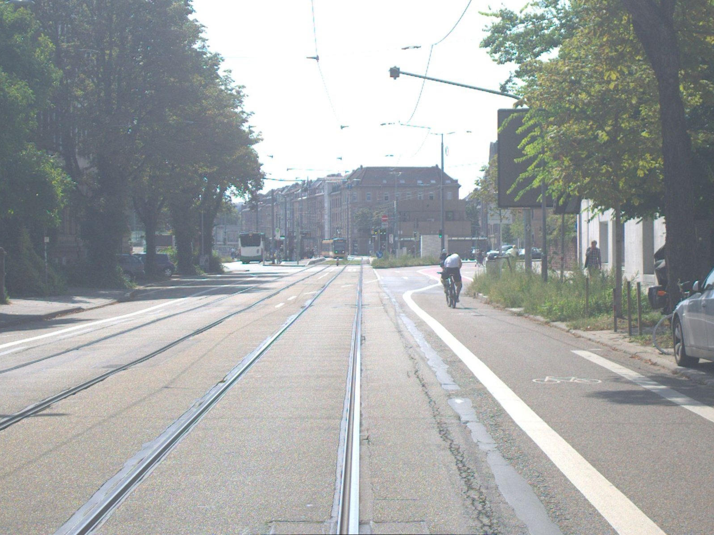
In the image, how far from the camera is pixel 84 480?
33.2ft

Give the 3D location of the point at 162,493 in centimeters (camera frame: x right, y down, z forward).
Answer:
(-123, 142, 965)

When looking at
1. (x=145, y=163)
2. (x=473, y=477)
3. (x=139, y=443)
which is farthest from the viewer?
(x=145, y=163)

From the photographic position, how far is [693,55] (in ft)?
74.3

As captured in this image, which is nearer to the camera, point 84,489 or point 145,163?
point 84,489

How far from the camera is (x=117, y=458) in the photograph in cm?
1129

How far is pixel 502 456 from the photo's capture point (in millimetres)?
11124

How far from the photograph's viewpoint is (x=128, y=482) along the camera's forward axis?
10.3 metres

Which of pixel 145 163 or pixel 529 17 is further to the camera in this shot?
pixel 145 163

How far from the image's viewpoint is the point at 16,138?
38.0 meters

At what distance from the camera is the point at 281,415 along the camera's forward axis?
45.6 ft

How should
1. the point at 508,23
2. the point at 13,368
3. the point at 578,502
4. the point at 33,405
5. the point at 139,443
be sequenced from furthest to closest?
the point at 508,23
the point at 13,368
the point at 33,405
the point at 139,443
the point at 578,502

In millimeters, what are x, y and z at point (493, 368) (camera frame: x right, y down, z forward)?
(1722, 1269, 19237)

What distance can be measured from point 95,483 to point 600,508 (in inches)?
130

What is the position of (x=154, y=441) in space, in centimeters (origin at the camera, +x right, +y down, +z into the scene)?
(-161, 137, 1214)

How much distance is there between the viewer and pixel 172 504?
9.27 meters

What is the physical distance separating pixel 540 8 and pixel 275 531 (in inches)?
1272

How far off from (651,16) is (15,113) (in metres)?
20.0

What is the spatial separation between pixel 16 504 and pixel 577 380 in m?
9.83

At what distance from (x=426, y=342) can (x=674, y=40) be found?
20.4 feet

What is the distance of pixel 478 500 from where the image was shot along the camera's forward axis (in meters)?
9.38

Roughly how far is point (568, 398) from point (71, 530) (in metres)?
8.04

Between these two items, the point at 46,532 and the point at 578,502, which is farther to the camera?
the point at 578,502
